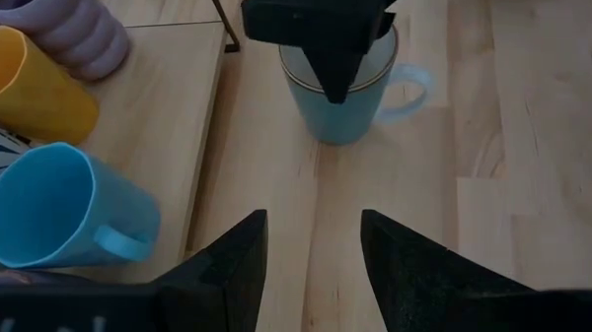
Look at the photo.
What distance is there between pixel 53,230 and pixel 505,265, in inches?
15.3 inches

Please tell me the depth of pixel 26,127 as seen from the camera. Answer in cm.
29.4 centimeters

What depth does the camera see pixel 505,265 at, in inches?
11.3 inches

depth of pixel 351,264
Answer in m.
0.305 meters

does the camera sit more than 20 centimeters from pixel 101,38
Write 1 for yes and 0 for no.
1

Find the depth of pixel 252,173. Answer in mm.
353 millimeters

